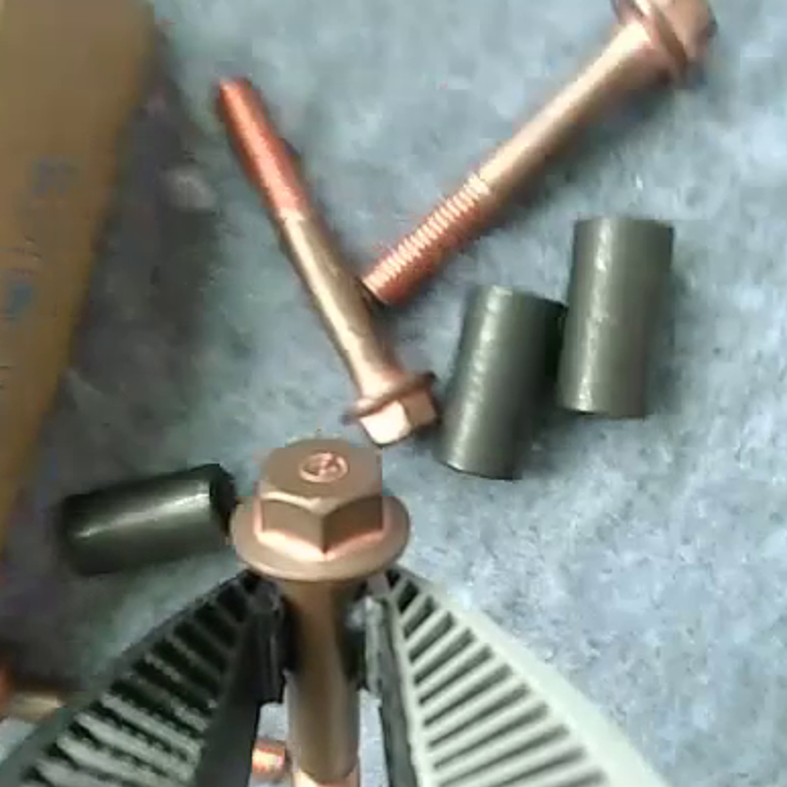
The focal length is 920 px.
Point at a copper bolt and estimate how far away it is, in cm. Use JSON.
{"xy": [393, 407], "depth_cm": 17.0}
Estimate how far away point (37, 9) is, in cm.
14.2
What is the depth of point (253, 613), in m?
0.118
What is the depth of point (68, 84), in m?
0.157
